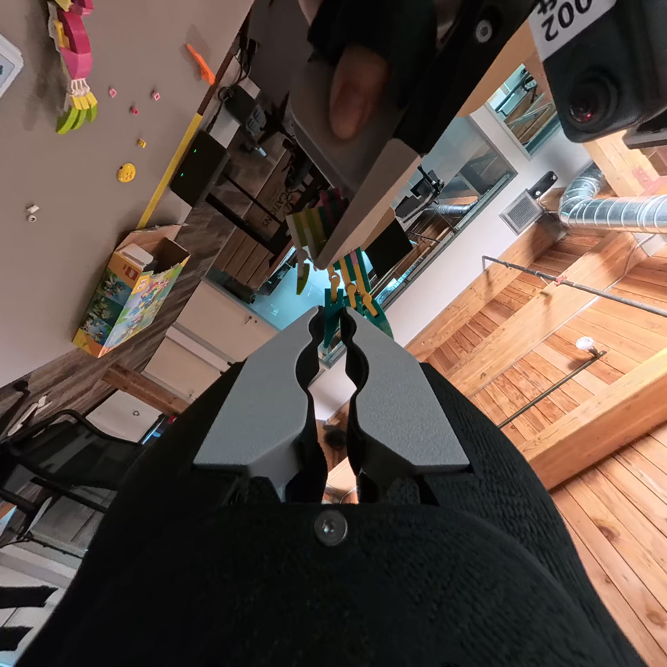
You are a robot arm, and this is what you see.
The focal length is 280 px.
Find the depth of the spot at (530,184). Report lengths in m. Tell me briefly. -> Approximately 3.50 meters.
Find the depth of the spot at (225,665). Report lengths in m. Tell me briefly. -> Approximately 0.04 meters.
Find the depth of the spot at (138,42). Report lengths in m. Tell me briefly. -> Approximately 0.31 meters.
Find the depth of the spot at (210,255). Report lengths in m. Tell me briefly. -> Approximately 3.77 meters.
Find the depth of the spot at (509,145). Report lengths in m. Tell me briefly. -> Approximately 3.35 meters.
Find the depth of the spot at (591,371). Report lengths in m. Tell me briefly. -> Approximately 2.39 meters.
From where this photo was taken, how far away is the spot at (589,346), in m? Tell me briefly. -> Roughly 2.32 meters.
